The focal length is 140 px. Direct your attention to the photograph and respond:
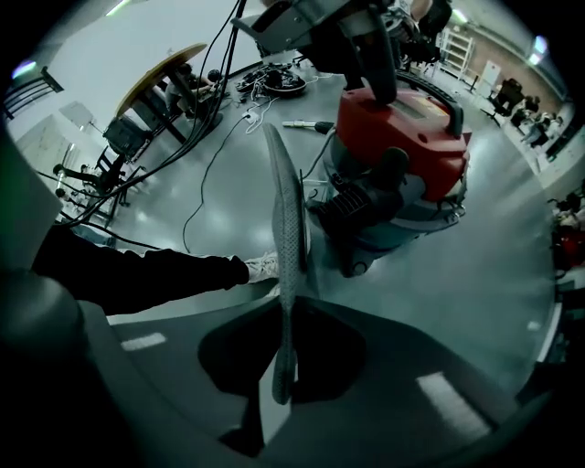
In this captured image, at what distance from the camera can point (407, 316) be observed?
38.2 cm

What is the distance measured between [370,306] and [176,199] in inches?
51.42

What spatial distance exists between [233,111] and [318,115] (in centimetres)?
94.3

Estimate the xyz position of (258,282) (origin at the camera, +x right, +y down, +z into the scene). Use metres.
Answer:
(-0.134, 0.221, 0.547)

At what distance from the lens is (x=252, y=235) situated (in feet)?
2.004

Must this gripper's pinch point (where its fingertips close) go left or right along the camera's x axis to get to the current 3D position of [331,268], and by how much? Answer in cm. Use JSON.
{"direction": "right", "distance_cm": 16.4}

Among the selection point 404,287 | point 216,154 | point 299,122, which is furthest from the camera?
point 216,154

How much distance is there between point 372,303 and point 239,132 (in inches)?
52.00

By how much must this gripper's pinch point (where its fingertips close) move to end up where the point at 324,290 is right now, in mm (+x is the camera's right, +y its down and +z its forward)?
(135, 174, 382)

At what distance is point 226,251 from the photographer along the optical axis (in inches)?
24.27

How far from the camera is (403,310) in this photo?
39.4cm

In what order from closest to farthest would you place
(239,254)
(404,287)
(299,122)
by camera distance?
1. (404,287)
2. (239,254)
3. (299,122)

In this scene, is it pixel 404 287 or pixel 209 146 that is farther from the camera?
pixel 209 146

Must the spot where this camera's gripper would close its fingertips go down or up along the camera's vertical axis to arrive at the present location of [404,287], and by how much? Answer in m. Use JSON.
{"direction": "down", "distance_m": 0.169}

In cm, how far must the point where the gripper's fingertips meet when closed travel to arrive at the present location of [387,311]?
54.1

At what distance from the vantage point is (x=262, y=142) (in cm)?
78.5

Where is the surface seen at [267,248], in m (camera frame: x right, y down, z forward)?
(-0.097, 0.077, 0.579)

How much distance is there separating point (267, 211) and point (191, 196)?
1.970 feet

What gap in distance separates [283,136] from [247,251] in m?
0.713

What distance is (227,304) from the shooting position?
54.2 centimetres

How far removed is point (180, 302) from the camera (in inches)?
23.34

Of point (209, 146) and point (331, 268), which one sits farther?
point (209, 146)

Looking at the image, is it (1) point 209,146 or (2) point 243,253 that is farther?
(1) point 209,146

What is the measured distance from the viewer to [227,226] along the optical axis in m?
0.657

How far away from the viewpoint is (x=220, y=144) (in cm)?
90.6

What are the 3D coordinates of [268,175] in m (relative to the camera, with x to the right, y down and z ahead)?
(-0.115, -0.284, 0.690)

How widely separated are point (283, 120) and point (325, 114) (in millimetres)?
291
